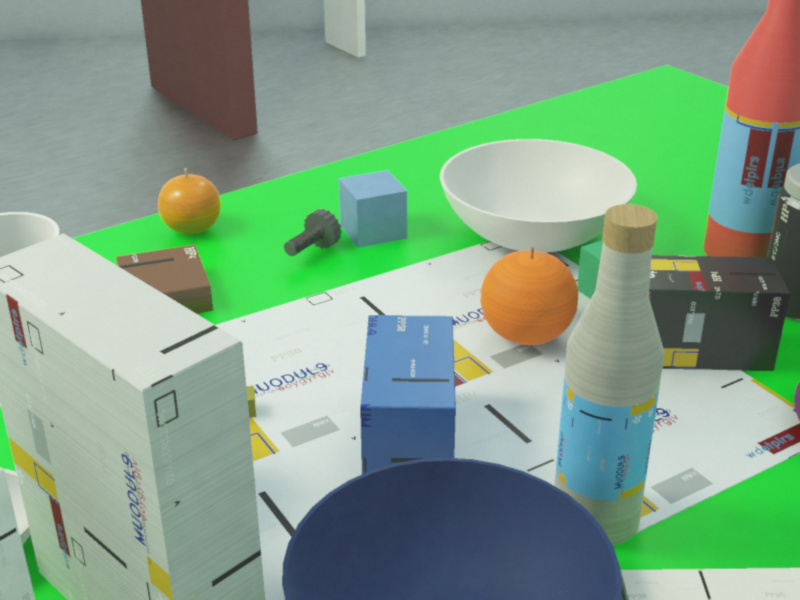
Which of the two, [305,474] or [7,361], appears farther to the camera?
[305,474]

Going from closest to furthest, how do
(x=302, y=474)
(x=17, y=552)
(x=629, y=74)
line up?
(x=17, y=552) → (x=302, y=474) → (x=629, y=74)

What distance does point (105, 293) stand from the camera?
582mm

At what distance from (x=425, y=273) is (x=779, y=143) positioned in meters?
0.341

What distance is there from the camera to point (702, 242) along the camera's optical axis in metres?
1.112

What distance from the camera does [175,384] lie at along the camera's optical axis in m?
0.521

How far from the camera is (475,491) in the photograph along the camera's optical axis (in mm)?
724

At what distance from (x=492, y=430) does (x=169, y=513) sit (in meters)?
0.352

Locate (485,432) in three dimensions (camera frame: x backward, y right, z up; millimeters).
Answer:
(-848, 65, -101)

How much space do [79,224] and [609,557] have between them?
2.204 metres

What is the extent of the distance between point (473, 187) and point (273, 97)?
7.552 feet

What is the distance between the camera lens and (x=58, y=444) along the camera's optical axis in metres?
0.609

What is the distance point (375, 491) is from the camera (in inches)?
28.17

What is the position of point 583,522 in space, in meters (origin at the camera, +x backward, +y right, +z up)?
(-0.680, 0.112, -0.136)

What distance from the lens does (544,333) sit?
91.7 cm

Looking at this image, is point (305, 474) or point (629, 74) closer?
point (305, 474)

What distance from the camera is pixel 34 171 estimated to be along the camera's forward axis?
2.901 metres

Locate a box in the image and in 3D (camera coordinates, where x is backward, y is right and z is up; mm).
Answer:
(718, 311), at (-889, 254, -9)
